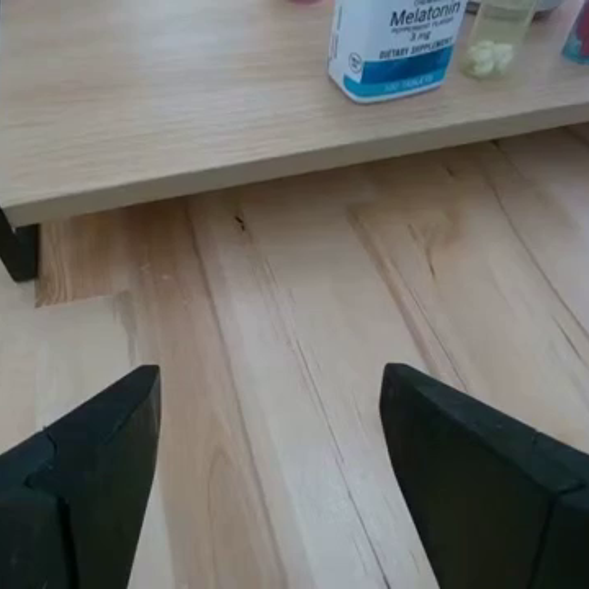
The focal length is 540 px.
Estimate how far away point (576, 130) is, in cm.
30.5
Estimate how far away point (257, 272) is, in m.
0.250
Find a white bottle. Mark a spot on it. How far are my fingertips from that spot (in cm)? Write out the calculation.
Where the fingertips would meet: pixel (283, 388), depth ≈ 10.9 cm
White bottle: pixel (393, 35), depth ≈ 21.7 cm
Forward = object depth - fingertip depth = 21.7 - 10.9 = 10.8 cm
Right of the fingertips ≈ 5.6 cm
Down from the fingertips ≈ -12.5 cm
Straight-line distance = √(forward² + right² + down²) = √(10.8² + 5.6² + (-12.5)²) = 17.4 cm
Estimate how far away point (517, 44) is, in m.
0.250
